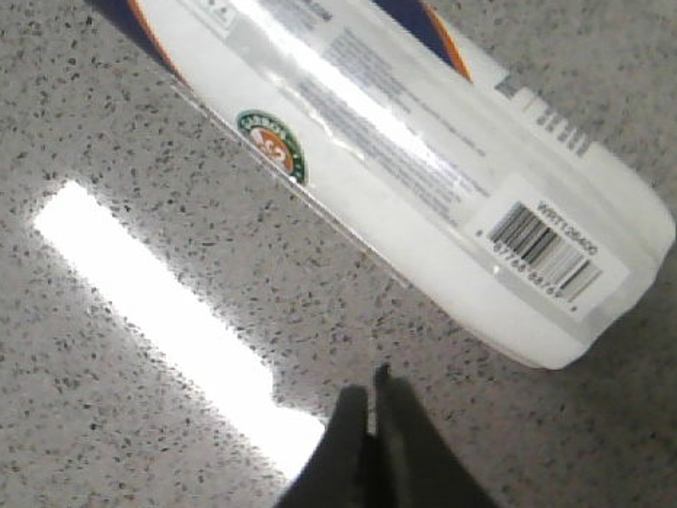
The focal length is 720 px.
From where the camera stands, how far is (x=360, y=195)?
209 mm

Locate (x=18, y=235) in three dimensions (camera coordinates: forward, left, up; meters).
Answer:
(0.284, 0.124, 0.007)

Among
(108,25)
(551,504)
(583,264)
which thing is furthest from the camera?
(108,25)

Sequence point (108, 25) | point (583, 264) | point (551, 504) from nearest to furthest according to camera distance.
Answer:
point (583, 264) < point (551, 504) < point (108, 25)

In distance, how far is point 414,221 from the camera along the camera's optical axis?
0.670ft

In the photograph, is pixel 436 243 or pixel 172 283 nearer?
pixel 436 243

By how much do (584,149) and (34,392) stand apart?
0.713 feet

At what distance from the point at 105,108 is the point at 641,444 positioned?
0.243 m

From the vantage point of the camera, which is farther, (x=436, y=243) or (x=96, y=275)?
(x=96, y=275)

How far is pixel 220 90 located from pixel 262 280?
88 mm

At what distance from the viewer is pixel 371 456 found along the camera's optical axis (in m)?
0.095

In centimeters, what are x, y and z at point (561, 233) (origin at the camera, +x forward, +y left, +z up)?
(19.4, -6.1, 0.6)

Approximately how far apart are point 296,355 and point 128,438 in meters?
0.070

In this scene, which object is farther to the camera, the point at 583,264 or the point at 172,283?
the point at 172,283

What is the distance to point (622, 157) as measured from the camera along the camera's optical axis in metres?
0.275

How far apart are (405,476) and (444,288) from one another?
13.1 cm

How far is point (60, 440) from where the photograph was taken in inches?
10.94

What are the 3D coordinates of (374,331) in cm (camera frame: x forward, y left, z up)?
(27.5, -1.4, -3.0)

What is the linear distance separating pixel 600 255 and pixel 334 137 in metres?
0.080

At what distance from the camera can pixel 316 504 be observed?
0.261 feet

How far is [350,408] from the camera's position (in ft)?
0.345

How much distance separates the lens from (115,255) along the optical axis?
282 millimetres

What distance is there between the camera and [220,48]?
204 millimetres
